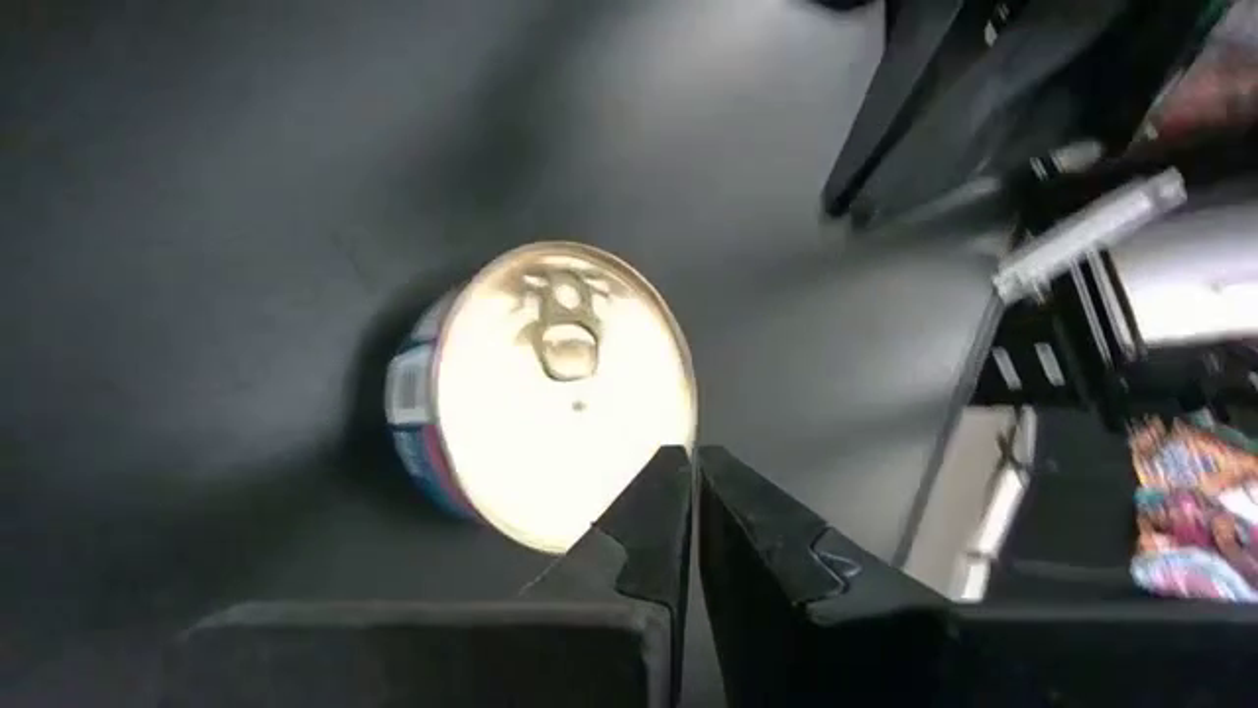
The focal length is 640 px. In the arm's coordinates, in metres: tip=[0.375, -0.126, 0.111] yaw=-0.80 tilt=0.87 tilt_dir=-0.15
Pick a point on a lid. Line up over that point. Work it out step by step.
Lid: at (561, 384)
Going straight down, the gripper lands at: (508, 465)
Gap right in the picture ≈ 0.014 m
Gap up in the picture ≈ 0.020 m
Picture right, in the arm's axes = (cos(yaw), sin(yaw)) = (cos(-0.80), sin(-0.80)) = (0.697, -0.717)
Picture up, in the arm's axes = (-sin(yaw), cos(yaw)) = (0.717, 0.697)
Move = gap right × picture right + gap up × picture up = 0.014 × (0.697, -0.717) + 0.020 × (0.717, 0.697) = (0.024, 0.004) m
New position = tip + move = (0.375, -0.126) + (0.024, 0.004) = (0.399, -0.122) m
Distance to move = √(0.024² + 0.004²) = 0.024 m
Lined up before moving (within 0.02 m)? 0.024 ≥ 0.02, so no
